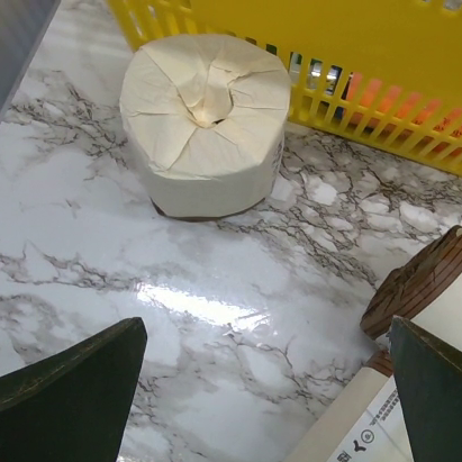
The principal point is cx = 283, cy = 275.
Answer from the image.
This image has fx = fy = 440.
Query: position of the roll wrt camera, x forward, y right, z up, units millimetres?
Result: (293, -53, 118)
